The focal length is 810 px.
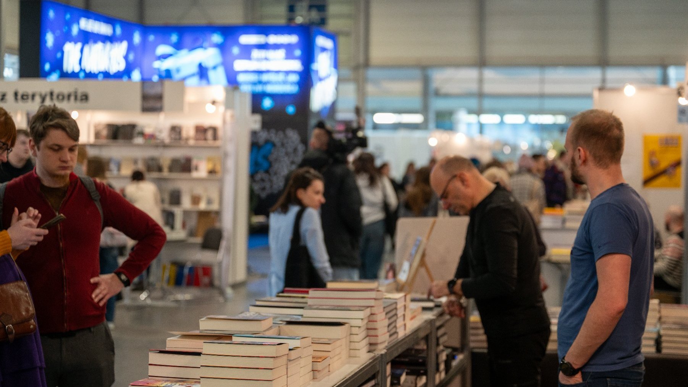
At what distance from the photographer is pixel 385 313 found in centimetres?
310

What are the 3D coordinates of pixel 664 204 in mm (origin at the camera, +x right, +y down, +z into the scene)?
(3427, 122, 8602)

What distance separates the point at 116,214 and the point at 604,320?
173 centimetres

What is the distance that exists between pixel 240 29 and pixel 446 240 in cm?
1089

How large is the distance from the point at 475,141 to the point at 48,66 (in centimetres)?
969

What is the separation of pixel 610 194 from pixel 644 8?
1742cm

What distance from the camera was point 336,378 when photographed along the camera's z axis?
2.53 meters

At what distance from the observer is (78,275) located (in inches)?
106

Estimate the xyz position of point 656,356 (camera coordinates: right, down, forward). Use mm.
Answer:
(1775, 924, 4574)

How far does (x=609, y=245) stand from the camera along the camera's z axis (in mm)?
2281

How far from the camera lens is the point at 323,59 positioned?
15.6 metres

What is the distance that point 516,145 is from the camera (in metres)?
20.3

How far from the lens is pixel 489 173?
661cm

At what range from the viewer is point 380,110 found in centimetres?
2059

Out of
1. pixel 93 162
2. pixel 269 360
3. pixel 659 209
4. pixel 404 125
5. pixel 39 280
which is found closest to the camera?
pixel 269 360

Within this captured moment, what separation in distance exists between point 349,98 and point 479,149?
4.04 metres

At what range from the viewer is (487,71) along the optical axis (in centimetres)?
1939

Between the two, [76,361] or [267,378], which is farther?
[76,361]

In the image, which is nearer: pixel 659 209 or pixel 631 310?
pixel 631 310

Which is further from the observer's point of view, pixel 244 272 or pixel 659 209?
pixel 244 272

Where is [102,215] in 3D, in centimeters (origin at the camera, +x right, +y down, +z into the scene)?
(-86, 8, 287)

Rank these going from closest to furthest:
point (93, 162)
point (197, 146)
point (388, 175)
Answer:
point (93, 162) < point (197, 146) < point (388, 175)

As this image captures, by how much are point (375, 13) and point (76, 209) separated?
17.4 metres
